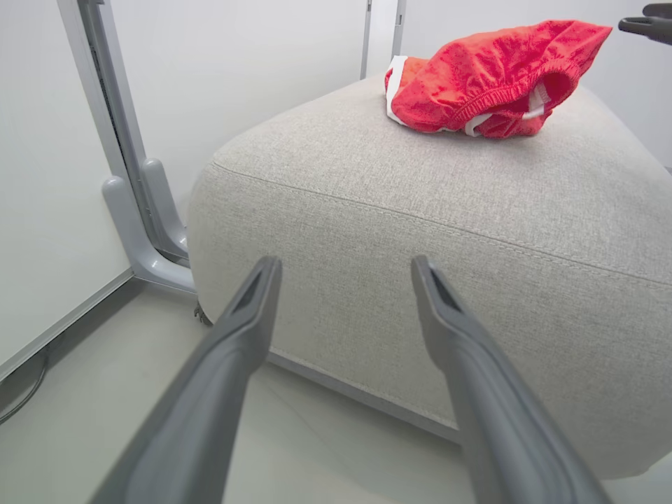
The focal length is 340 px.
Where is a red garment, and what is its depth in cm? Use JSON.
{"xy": [486, 89], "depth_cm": 32.4}
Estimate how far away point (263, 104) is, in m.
0.834
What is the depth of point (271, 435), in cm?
45.3
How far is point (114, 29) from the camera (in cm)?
45.8
